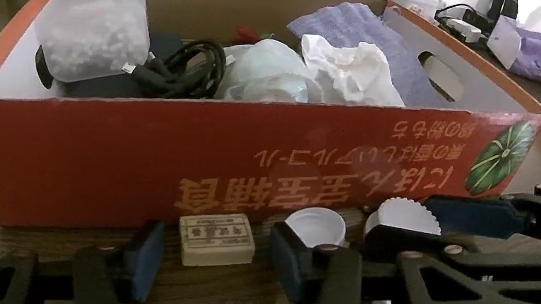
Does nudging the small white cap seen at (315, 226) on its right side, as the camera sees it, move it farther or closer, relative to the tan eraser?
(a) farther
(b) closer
(b) closer
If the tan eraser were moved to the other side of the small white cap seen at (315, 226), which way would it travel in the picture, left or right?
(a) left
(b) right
(b) right
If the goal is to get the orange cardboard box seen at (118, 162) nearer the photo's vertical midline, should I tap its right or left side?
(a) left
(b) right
(a) left
